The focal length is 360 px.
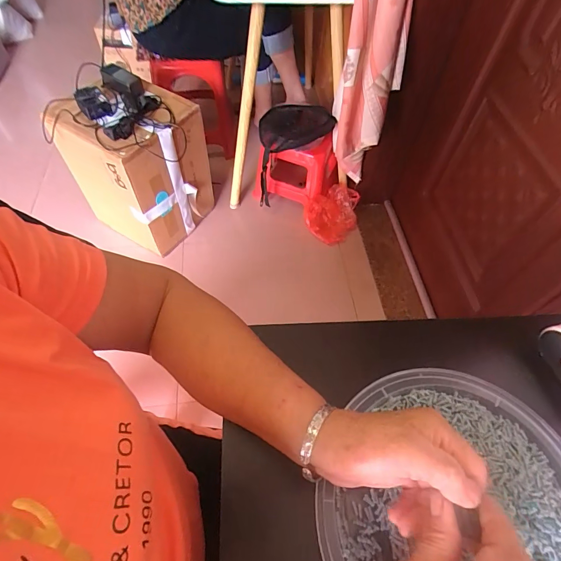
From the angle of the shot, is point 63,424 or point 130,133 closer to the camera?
point 63,424

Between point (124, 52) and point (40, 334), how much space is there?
1980 millimetres

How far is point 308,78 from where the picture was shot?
190.6 centimetres

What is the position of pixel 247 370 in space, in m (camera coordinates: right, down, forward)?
(-0.027, 0.074, 0.297)

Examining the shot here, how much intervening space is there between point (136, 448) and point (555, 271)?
0.848m

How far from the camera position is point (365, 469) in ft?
0.773

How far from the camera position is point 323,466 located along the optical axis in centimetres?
25.5

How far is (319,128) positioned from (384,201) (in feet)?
1.320

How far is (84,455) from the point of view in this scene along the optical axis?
0.757 ft

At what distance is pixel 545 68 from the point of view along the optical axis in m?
0.724

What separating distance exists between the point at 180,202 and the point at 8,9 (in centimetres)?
188.2

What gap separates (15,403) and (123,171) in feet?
3.097

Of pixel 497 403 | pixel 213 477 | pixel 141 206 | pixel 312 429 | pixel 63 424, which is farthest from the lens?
pixel 141 206

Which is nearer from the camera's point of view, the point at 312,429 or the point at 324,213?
the point at 312,429

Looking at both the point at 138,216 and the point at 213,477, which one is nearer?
the point at 213,477

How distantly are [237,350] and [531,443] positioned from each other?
287 mm

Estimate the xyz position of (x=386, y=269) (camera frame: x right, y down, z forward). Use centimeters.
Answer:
(39.2, -3.9, 134.2)

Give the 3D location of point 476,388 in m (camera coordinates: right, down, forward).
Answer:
(0.194, 0.107, 0.360)

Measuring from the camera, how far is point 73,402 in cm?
23.7

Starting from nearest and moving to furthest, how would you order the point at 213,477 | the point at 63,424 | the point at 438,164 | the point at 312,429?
1. the point at 63,424
2. the point at 312,429
3. the point at 213,477
4. the point at 438,164

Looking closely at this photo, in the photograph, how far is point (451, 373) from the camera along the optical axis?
0.364 m

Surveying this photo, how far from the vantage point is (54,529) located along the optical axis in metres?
0.200

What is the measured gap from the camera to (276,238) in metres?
1.450
